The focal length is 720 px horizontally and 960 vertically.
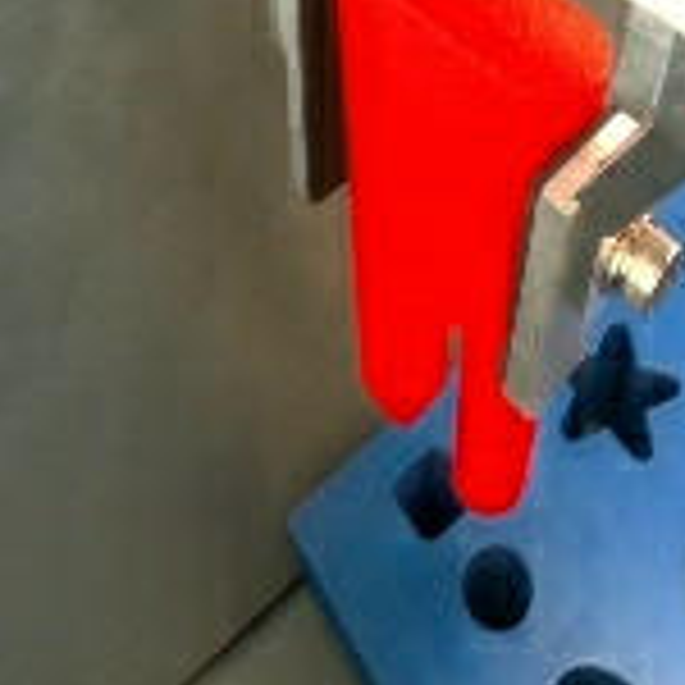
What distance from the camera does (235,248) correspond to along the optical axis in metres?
0.27

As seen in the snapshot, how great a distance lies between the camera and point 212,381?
0.866 feet

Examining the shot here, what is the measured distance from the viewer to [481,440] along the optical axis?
16.2 cm

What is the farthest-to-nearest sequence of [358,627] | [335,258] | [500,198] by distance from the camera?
[335,258], [358,627], [500,198]

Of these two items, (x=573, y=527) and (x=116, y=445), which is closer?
(x=573, y=527)

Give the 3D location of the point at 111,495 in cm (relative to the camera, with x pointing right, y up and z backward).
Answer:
(-8.0, -4.0, -25.3)

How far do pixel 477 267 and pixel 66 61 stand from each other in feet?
0.56

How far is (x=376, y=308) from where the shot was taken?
169 millimetres

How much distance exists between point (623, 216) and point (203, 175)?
0.604 ft

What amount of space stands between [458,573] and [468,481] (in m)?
0.06

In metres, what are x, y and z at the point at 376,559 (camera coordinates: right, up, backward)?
(0.011, -0.053, -0.231)

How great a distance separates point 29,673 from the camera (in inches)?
9.64

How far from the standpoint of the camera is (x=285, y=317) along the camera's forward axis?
273 millimetres

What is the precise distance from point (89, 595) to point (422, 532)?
0.12 metres

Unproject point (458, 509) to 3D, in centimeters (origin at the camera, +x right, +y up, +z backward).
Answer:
(4.3, -4.7, -26.2)

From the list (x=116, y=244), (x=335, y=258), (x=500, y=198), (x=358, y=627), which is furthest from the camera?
(x=335, y=258)

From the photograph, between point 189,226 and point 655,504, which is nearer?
point 655,504

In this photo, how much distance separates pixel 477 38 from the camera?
0.374ft

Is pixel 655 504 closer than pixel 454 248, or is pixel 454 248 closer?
pixel 454 248

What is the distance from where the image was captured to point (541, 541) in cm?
22.6

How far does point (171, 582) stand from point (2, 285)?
0.10 meters

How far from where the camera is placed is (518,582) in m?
0.23

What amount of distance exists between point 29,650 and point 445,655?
14.2cm
